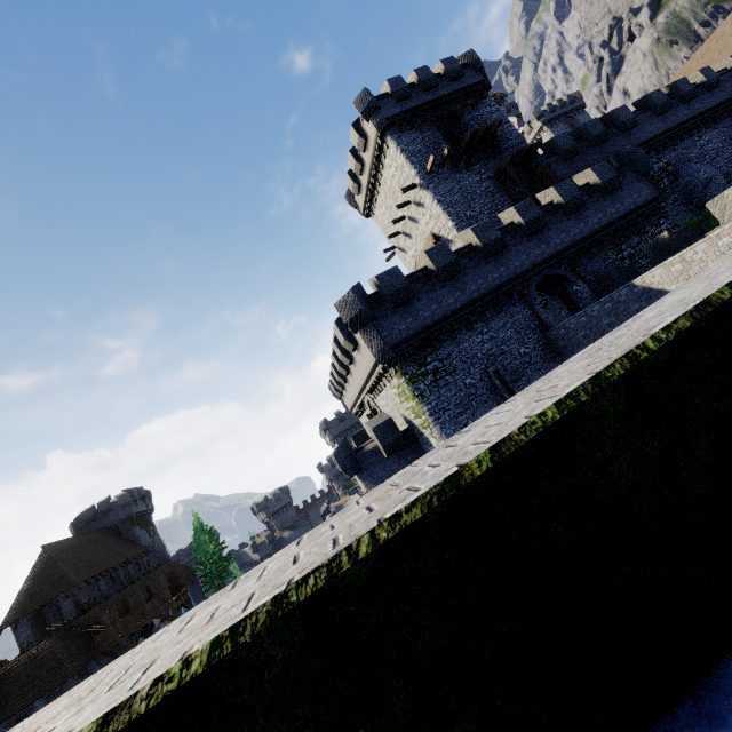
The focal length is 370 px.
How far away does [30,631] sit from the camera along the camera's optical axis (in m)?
34.1

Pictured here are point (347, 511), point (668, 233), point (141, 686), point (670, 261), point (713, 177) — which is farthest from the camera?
point (713, 177)

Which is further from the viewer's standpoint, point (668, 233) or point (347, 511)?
point (668, 233)

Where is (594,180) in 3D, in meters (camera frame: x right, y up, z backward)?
(13.45, 10.96, -21.58)

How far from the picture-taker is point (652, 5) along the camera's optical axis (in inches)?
3017

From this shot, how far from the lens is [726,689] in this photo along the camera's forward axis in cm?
120

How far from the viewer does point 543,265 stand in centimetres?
2002

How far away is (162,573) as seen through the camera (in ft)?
153

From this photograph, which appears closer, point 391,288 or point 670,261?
point 670,261

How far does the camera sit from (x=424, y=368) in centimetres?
1809

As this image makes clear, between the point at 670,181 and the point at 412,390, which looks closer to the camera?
the point at 412,390

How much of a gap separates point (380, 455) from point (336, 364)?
8206 millimetres

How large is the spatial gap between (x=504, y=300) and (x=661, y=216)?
12.2m

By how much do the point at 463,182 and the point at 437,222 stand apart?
11.0 feet

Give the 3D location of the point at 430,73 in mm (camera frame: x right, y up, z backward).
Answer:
(4969, 22469, -28141)

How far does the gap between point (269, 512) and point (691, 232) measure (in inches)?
2880

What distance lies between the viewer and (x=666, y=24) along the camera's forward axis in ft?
238

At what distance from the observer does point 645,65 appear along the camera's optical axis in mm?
75562

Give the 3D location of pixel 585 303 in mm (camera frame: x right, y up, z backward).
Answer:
(12249, 3486, -20469)

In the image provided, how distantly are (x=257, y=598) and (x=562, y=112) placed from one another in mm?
88828

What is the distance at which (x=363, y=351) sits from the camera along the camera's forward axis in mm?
20344

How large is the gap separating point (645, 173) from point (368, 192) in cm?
2073

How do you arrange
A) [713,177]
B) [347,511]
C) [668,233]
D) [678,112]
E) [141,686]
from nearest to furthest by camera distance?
[141,686], [347,511], [668,233], [713,177], [678,112]
